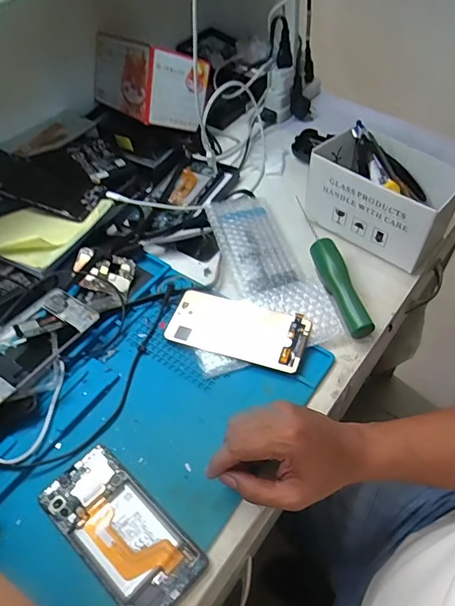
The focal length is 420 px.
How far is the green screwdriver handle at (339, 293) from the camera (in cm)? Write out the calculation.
Opposite edges: (317, 239), (364, 337)
Actual size ~ 13.1 cm
Size in the image = sqrt((364 - 317)**2 + (337 - 239)**2) = 109 px
Depth = focal length * actual size / size in the image = 420 * 13.1 / 109 = 50.5 cm
